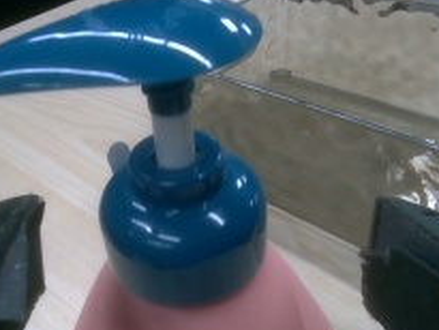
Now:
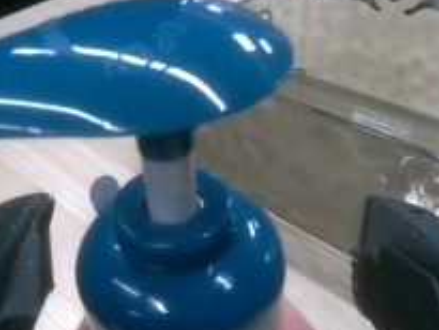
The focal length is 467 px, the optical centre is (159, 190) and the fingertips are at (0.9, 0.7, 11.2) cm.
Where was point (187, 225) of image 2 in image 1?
[187, 169]
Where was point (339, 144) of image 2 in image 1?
[323, 134]
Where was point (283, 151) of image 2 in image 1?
[271, 142]
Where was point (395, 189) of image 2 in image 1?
[372, 172]
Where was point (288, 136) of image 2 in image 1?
[275, 128]
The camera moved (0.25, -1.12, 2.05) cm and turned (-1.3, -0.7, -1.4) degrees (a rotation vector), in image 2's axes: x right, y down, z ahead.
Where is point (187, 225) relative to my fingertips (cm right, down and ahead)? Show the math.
Same point in image 1: (187, 169)
Lens distortion: small
Corrected for the turn = (187, 169) rotated by (1.3, 0.7, 1.4) degrees = (193, 159)
Shift in y = 159 - 225 = -66 px
Pixels from centre = 159 - 190 = -31 px
Depth = (focal length * move down - pixels from centre * move ahead) / shift = (467 * (-1.12) - (-31) * 2.05) / (-66) = (-523.04 - (-63.55)) / (-66) = -459.49 / (-66) = 7.0 cm
Right of the camera = (x - centre x) * depth / focal length = (187 - 159) * 7.0 / 467 = 0.4 cm
Down from the camera = (y - centre y) * depth / focal length = (225 - 190) * 7.0 / 467 = 0.5 cm
Offset = (right, down, depth) - fingertips = (0.4, 0.5, 7.0) - (0.9, 0.7, 11.2) = (-0.5, -0.2, -4.2) cm
Would closing now pinch that exact spot? maybe
